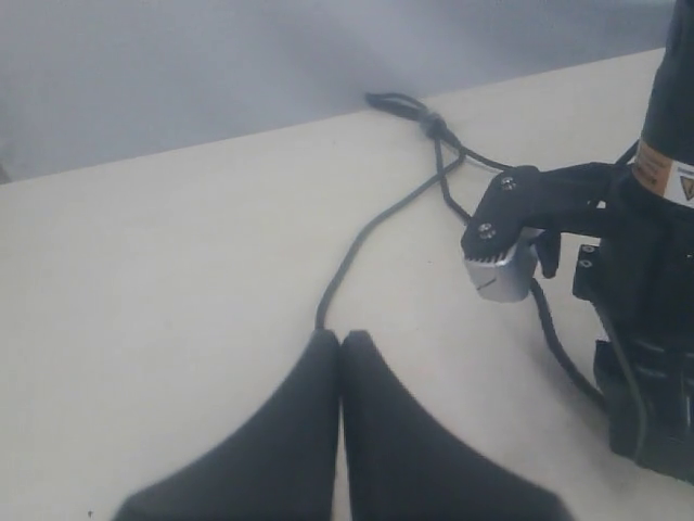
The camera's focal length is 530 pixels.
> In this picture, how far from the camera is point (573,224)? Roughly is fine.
23 cm
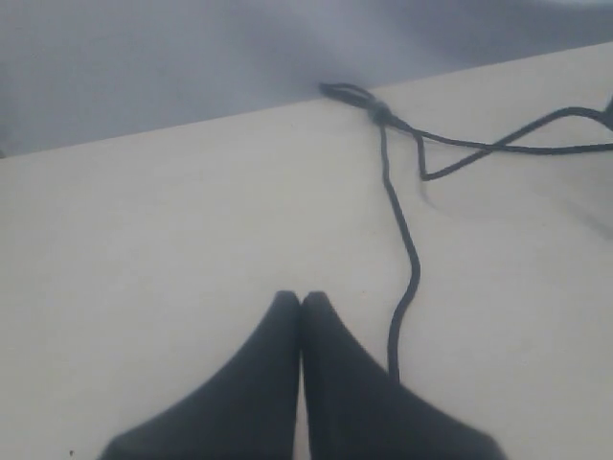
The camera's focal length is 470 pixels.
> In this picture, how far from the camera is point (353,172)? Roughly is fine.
52 cm
